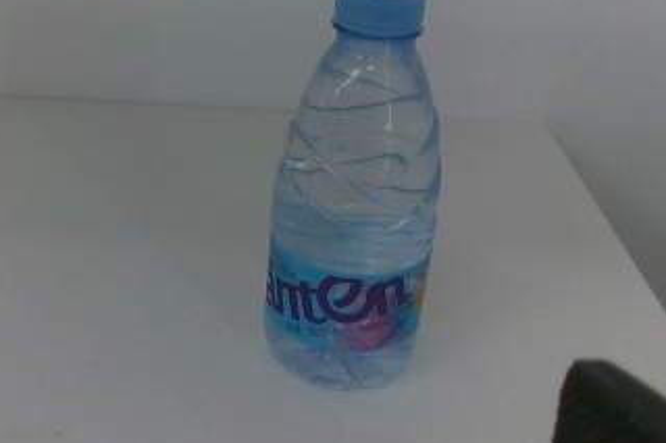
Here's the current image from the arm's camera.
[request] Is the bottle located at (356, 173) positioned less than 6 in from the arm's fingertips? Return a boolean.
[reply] false
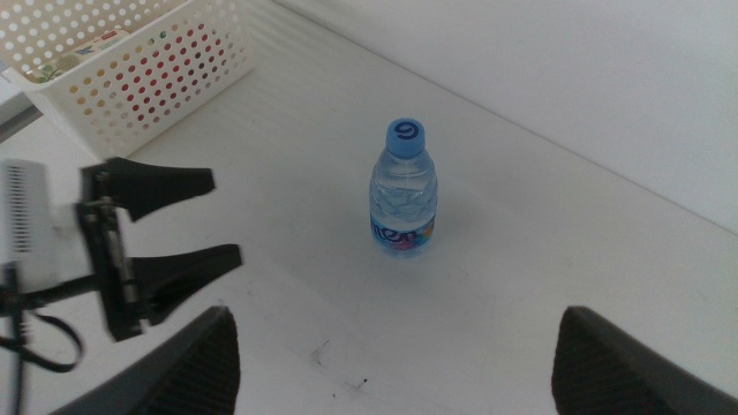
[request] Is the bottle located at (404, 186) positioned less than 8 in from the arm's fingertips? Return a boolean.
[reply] false
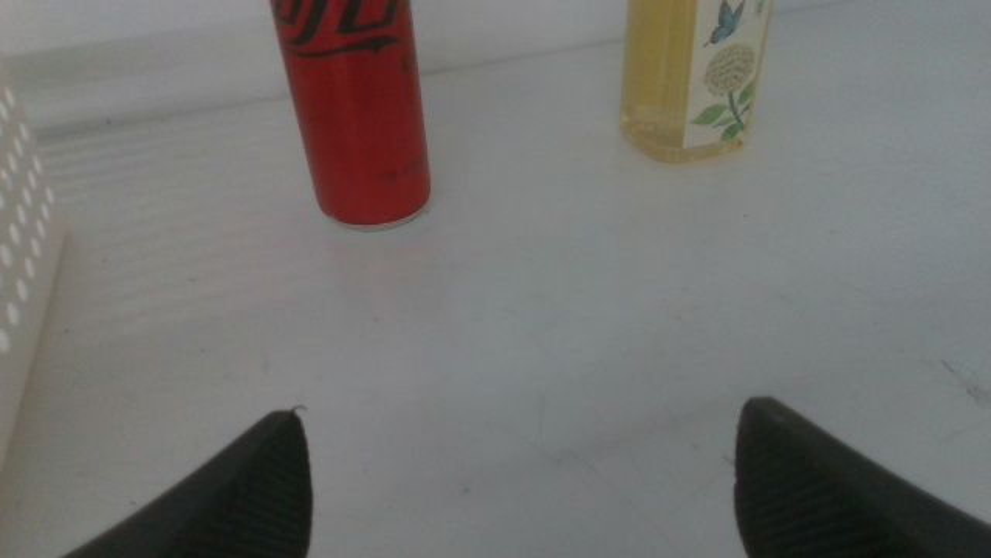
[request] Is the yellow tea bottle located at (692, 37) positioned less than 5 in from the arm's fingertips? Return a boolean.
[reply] false
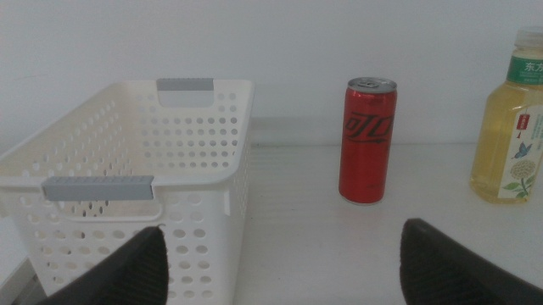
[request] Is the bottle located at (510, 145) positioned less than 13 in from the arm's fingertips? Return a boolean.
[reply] false
